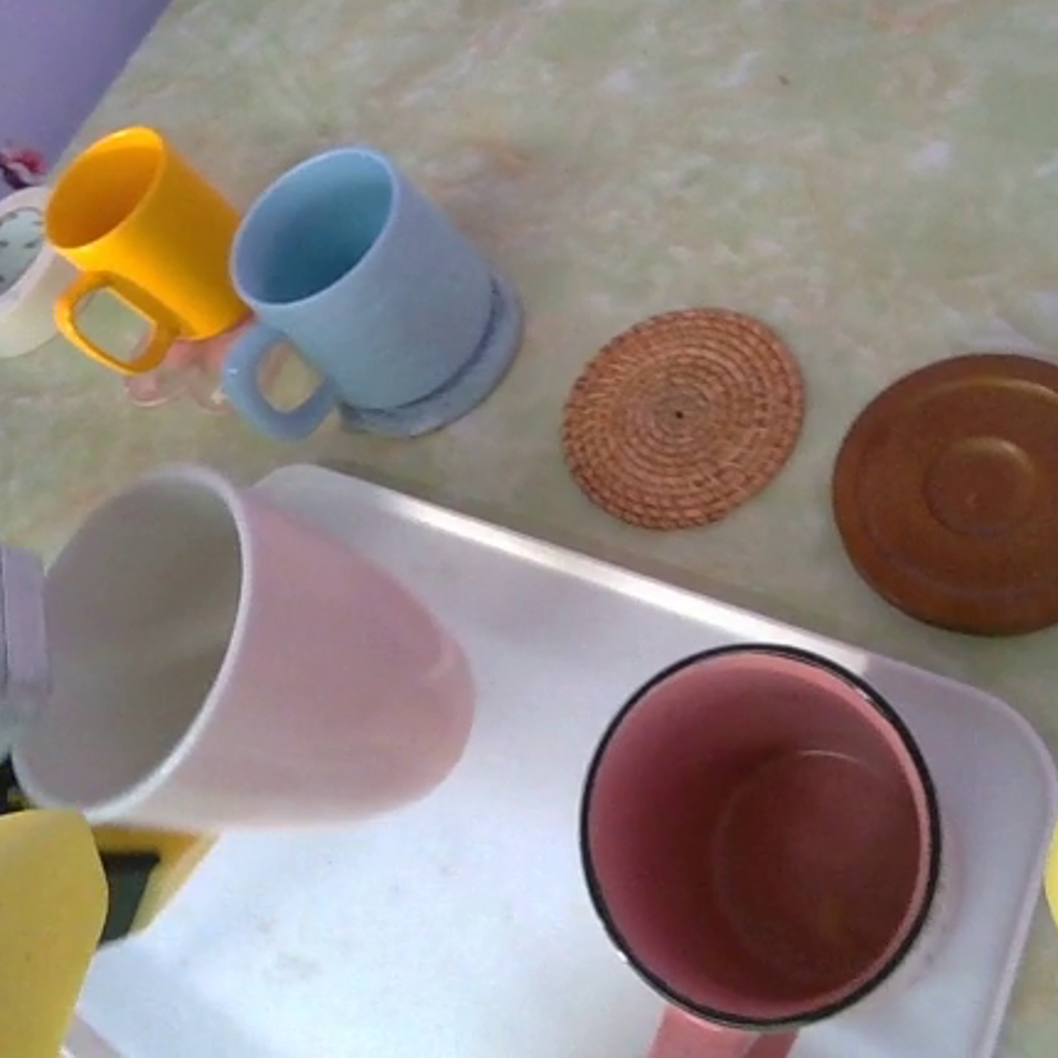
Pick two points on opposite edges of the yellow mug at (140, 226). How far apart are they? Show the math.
True size ≈ 12.7 cm
Opposite edges: (130, 129), (155, 364)
Apparent size = √((155 - 130)² + (364 - 129)²) = 236 px
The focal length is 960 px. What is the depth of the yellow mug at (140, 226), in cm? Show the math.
Distance from the camera = focal length × true size / apparent size = 960 × 12.7 / 236 = 51.7 cm
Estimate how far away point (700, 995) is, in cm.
22.2
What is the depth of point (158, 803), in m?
0.197
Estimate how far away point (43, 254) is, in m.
0.618
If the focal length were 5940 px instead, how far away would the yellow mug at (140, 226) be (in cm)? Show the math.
Distance from the camera = focal length × true size / apparent size = 5940 × 12.7 / 236 = 319.7 cm
